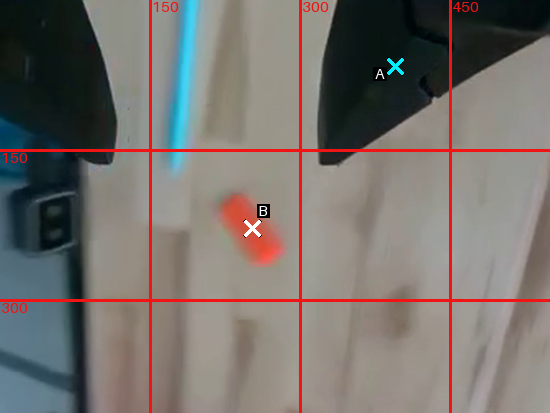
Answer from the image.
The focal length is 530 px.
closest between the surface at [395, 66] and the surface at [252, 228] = surface at [395, 66]
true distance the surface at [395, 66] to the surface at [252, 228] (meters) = 0.300
